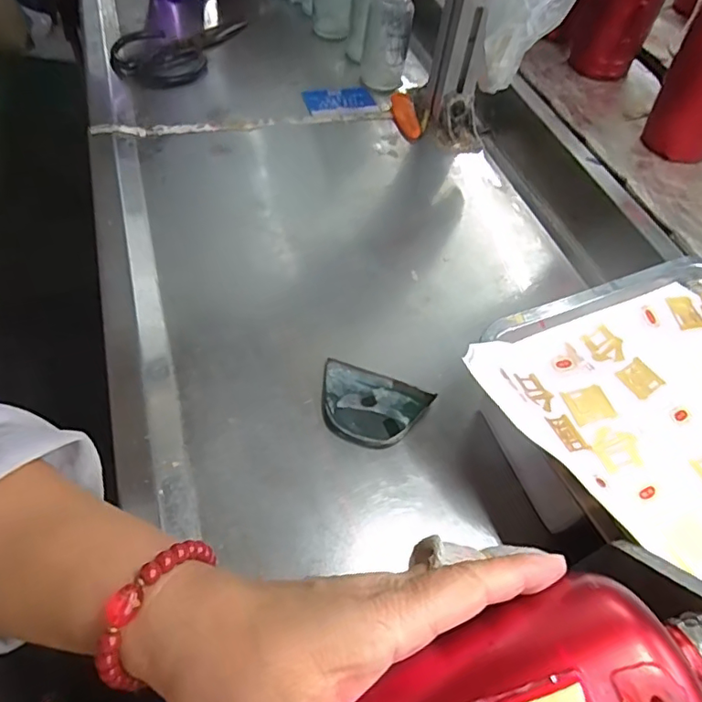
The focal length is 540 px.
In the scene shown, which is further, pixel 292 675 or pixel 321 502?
pixel 321 502

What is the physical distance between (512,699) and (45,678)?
24.5 centimetres

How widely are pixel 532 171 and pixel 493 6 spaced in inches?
7.52

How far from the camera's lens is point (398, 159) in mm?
619

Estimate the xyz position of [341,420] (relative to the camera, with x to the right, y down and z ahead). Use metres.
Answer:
(-0.007, 0.048, 0.377)

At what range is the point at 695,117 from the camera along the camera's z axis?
562mm

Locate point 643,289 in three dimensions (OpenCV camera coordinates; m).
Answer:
(0.231, -0.049, 0.427)

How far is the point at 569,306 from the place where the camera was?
39.7 cm

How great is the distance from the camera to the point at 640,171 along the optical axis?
23.14 inches

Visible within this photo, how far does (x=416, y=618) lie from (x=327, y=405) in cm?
20.9

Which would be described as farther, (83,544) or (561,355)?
(561,355)

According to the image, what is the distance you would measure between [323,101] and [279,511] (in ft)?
1.658

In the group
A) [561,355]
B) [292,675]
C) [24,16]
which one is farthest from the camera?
[24,16]

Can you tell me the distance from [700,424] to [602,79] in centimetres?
54.2

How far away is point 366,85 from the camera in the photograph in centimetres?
68.2

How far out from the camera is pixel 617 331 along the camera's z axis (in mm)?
401

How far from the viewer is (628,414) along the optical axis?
0.360m

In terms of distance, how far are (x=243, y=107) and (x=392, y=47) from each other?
0.636 feet

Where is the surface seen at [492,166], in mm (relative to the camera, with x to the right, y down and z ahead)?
(156, -204, 599)

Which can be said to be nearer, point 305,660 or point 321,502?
point 305,660

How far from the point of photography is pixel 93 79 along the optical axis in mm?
631

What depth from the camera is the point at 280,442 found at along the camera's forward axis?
37.0 cm

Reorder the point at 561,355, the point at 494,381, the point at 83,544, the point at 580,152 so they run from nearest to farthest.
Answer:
the point at 83,544 → the point at 494,381 → the point at 561,355 → the point at 580,152
